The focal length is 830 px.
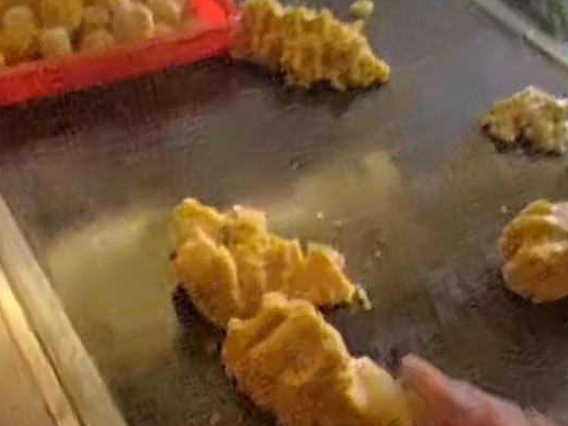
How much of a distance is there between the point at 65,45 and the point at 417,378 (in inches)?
16.60

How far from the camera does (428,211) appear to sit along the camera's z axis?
80.6cm

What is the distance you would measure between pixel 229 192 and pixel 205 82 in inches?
4.41

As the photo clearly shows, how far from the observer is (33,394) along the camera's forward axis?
1.703 ft

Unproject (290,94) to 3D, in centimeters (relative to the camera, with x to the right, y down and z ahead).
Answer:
(0.6, -11.4, 81.1)

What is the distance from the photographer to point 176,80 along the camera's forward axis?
78.5 cm

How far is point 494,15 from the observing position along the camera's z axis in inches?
37.52

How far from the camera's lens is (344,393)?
1.639ft

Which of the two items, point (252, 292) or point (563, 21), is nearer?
point (252, 292)

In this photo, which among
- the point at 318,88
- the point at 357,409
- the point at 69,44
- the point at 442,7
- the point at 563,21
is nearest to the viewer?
the point at 357,409

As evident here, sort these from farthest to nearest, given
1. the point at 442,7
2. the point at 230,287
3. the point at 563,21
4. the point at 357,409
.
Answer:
the point at 563,21, the point at 442,7, the point at 230,287, the point at 357,409

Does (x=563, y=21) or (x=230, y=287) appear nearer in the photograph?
(x=230, y=287)

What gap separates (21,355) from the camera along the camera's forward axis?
1.763 feet

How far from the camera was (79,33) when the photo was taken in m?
0.722

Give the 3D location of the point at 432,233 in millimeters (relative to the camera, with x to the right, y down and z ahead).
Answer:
(143, 20, 804)

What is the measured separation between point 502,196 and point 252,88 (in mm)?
257

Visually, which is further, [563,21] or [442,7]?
[563,21]

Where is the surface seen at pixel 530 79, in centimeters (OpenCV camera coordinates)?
(27.1, -14.6, 93.0)

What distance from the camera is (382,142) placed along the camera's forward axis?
82.9 centimetres

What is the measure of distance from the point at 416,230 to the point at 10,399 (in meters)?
0.435

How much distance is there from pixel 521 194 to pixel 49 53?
1.404 feet

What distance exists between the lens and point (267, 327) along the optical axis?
1.689 feet

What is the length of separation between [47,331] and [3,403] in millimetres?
58
